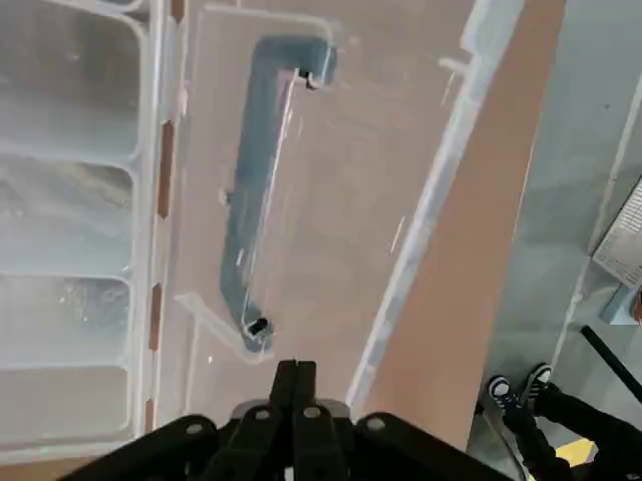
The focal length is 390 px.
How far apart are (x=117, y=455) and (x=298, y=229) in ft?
0.527

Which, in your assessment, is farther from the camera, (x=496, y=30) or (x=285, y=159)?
(x=496, y=30)

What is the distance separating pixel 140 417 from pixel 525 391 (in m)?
1.941

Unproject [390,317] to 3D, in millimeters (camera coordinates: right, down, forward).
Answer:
(59, 65, 336)

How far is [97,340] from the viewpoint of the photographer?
0.665ft

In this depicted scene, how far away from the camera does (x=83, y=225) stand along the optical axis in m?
0.173

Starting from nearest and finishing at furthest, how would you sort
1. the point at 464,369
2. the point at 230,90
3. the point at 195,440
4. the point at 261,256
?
the point at 195,440 < the point at 230,90 < the point at 261,256 < the point at 464,369

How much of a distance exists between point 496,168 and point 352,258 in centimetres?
16.1

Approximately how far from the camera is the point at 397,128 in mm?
235

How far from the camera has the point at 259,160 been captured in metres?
0.206

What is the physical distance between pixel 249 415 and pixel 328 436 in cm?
2.5

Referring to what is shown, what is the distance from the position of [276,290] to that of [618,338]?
224.6 cm

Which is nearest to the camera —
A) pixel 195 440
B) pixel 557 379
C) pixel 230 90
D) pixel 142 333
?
pixel 195 440

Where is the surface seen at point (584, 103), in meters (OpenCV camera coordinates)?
(0.863, -0.457, 1.268)

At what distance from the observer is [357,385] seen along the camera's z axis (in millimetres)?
317

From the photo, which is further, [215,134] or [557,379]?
[557,379]

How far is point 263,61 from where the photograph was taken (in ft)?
0.608

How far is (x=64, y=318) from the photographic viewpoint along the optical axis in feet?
0.627

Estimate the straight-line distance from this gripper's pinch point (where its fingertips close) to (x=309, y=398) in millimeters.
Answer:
37

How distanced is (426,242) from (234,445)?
279 mm

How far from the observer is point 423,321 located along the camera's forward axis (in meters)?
0.397

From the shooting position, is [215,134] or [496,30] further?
[496,30]

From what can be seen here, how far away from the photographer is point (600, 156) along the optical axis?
1.392 metres

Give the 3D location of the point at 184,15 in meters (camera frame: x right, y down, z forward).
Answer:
(-0.058, -0.094, 0.160)

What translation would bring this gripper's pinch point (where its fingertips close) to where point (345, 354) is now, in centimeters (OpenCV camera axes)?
(2.7, 3.4, 15.2)

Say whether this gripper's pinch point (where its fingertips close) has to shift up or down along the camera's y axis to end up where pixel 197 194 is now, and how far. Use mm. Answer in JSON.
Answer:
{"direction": "up", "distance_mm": 79}

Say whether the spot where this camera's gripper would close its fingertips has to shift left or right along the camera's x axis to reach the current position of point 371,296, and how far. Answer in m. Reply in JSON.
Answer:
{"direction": "right", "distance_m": 0.046}
